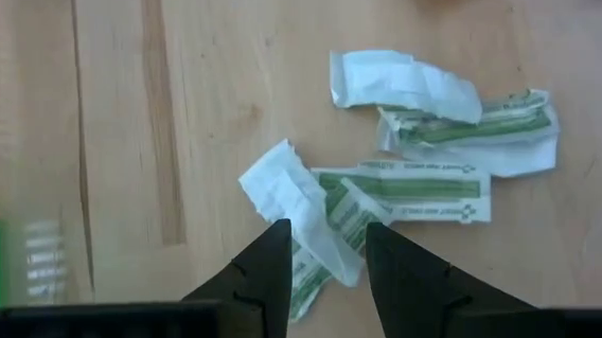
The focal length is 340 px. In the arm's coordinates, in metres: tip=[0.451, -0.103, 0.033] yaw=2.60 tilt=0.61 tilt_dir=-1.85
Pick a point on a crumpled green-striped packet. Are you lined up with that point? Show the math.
Crumpled green-striped packet: pixel (313, 220)
Going straight down, the gripper lands at: (335, 237)
Offset right in the image: about -0.007 m
Offset up in the image: about 0.006 m
Image right, in the arm's axes = (cos(yaw), sin(yaw)) = (cos(2.60), sin(2.60)) = (-0.857, 0.516)
Image up, in the arm's axes = (-sin(yaw), cos(yaw)) = (-0.516, -0.857)
Move = offset right * image right + offset up * image up = -0.007 * (-0.857, 0.516) + 0.006 * (-0.516, -0.857) = (0.003, -0.009) m
Target = tip + move = (0.451, -0.103) + (0.003, -0.009) = (0.454, -0.112) m
Length of the move = sqrt(0.003^2 + (-0.009)^2) = 0.009 m
Lined up (within 0.02 m)? 0.009 < 0.02, so yes
